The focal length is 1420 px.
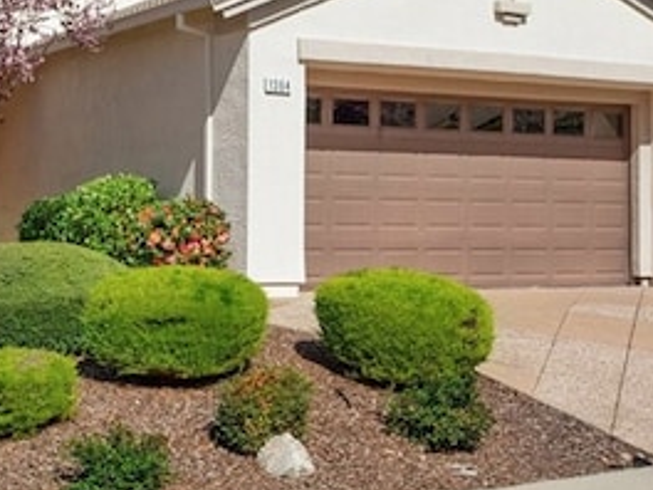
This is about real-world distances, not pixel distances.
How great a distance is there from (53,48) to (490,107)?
5.54m

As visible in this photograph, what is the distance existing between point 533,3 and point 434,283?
249 inches

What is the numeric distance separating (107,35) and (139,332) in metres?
7.36

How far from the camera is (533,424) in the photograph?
36.4 ft

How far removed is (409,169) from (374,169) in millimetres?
492

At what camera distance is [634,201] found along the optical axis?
61.0ft

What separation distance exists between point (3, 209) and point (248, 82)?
6.26m

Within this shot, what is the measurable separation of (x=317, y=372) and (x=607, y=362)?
9.18 ft

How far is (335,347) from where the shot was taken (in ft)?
38.4

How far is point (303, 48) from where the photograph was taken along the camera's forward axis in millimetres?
15384

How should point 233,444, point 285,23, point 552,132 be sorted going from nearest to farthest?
point 233,444
point 285,23
point 552,132

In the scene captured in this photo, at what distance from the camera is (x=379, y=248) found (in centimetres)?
1667

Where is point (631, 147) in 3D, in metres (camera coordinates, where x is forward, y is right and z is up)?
(18.58, 3.93, 1.27)

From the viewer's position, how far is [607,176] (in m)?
18.5

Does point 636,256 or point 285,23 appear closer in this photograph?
point 285,23

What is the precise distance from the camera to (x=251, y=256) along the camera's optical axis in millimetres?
15055

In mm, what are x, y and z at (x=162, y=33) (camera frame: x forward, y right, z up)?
(16644, -1940, 2496)

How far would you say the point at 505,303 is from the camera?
51.6 feet

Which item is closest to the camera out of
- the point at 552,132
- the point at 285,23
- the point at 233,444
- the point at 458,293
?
the point at 233,444

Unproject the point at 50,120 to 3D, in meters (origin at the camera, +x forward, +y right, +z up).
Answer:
(18.94, -3.71, 1.68)

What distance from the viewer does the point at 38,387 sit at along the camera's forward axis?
384 inches

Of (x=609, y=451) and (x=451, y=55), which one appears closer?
(x=609, y=451)

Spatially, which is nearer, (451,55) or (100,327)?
(100,327)
